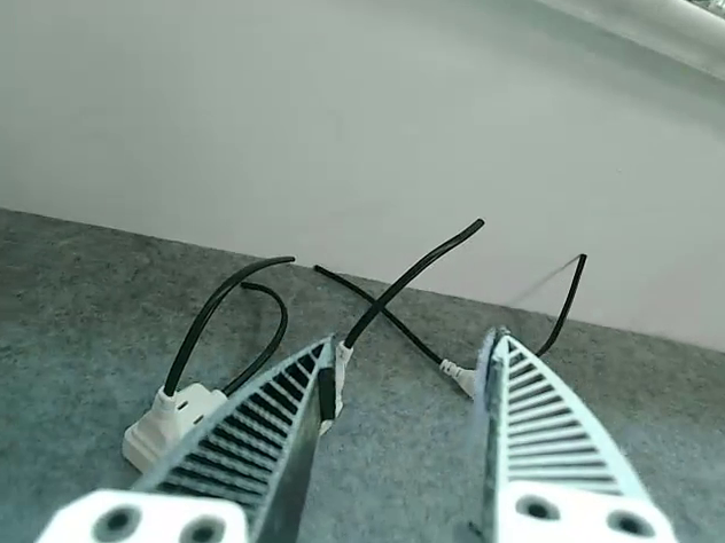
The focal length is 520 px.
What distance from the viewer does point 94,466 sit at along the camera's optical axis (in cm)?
25.5

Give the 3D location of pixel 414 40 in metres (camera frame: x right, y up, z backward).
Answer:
(0.032, 0.140, -0.315)

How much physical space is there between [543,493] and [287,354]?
0.941ft

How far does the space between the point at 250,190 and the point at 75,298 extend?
5.25 inches

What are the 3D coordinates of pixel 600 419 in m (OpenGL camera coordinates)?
(0.184, -0.115, -0.402)

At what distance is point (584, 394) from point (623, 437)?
0.04m

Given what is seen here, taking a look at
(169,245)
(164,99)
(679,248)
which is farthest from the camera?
(679,248)

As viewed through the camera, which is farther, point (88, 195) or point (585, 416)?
point (88, 195)

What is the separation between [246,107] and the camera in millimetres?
334

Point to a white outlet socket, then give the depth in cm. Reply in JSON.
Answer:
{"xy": [169, 415], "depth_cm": 23.9}

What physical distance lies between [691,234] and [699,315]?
11.3 cm

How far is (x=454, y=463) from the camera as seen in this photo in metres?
0.33

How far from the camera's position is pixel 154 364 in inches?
12.15

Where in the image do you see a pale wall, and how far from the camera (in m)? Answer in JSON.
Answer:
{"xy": [341, 111], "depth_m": 0.341}

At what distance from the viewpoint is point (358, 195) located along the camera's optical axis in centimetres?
38.6

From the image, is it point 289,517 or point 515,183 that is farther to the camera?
point 515,183

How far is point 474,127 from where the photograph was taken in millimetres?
359

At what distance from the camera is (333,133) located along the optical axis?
13.84 inches

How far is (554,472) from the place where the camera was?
7.8 centimetres
